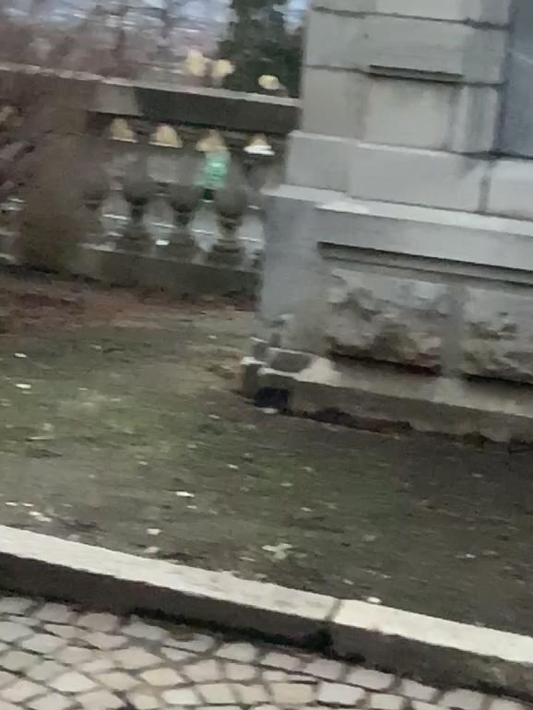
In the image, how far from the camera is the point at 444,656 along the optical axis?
3.38m

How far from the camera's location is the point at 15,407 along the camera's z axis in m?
4.79

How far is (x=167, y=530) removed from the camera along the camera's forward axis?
3937 millimetres

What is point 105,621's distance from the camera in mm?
3523

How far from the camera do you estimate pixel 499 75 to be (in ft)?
16.2

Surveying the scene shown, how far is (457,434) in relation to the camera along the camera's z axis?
4923mm

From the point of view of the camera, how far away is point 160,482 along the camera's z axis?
14.0 feet
